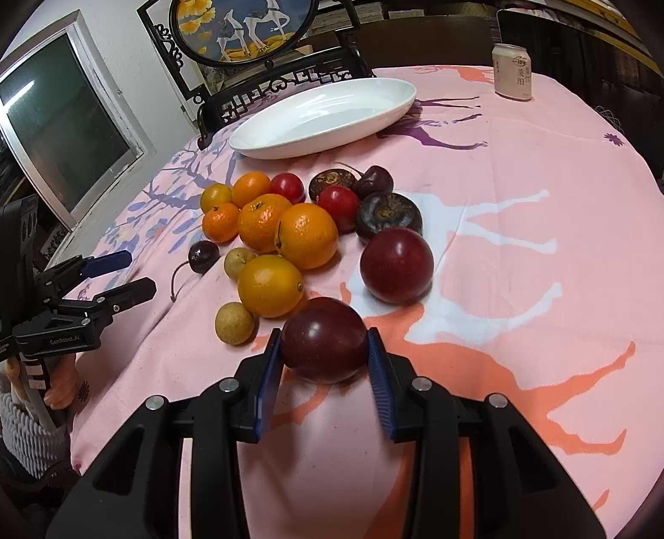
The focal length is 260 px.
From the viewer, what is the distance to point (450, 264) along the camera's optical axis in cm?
14.1

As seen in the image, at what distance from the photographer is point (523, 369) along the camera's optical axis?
0.092 meters

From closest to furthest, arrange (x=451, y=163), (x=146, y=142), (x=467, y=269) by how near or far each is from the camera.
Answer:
(x=467, y=269) → (x=451, y=163) → (x=146, y=142)

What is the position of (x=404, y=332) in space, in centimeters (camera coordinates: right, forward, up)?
(3.6, 12.5, -3.1)

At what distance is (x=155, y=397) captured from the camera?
0.063 metres

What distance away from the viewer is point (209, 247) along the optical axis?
19.2cm

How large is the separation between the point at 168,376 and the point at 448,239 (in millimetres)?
204

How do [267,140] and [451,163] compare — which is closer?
[451,163]

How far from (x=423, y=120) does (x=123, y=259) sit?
0.367 meters

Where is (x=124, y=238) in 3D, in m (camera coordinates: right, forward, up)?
(-0.345, 0.330, 0.051)

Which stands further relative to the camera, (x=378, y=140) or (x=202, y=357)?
(x=378, y=140)

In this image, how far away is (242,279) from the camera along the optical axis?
143 mm

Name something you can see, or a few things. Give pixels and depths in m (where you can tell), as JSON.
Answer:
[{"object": "dark red plum", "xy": [324, 338], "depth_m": 0.100}, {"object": "drink can", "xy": [511, 71]}]

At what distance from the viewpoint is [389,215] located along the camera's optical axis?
0.153 meters

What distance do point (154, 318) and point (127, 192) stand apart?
1.282 meters

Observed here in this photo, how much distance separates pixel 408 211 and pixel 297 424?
0.133m

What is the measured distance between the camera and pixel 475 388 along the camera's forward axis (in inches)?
3.79

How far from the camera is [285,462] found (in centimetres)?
9.7
